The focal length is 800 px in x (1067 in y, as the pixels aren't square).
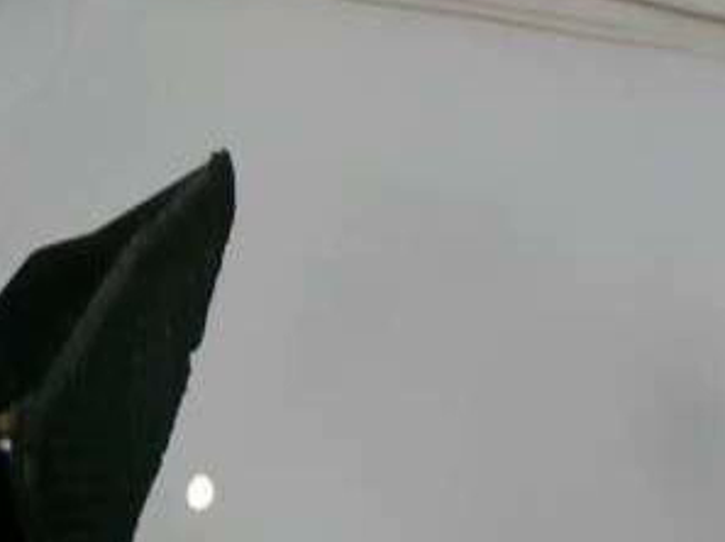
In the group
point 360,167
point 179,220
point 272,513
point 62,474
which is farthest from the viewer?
point 360,167

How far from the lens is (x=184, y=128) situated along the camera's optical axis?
0.348m

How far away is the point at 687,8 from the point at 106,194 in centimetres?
25.2

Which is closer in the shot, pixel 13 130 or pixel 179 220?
pixel 179 220

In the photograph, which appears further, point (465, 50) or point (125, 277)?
point (465, 50)

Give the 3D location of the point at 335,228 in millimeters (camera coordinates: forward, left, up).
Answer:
(303, 10, 13)

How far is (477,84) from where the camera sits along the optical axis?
32.8 cm

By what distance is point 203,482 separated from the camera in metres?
0.260

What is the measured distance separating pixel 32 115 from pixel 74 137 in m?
0.027

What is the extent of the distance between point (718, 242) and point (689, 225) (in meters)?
0.011

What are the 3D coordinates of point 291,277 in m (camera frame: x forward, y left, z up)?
(0.295, 0.025, -0.001)

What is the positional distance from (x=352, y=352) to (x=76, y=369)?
19.2 cm

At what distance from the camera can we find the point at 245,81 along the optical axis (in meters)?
0.358

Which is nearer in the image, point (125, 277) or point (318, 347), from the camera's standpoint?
point (125, 277)

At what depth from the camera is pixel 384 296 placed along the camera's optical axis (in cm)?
28.2

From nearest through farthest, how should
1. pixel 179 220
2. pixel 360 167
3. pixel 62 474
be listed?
pixel 62 474, pixel 179 220, pixel 360 167

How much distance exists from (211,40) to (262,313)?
13.2 cm

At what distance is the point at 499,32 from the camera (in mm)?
343

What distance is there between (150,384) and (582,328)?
188 millimetres

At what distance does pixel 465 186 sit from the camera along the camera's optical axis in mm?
300

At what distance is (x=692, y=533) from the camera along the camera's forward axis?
0.217m

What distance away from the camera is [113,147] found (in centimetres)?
35.0

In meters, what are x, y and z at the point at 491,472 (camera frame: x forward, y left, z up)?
(0.241, -0.039, -0.045)
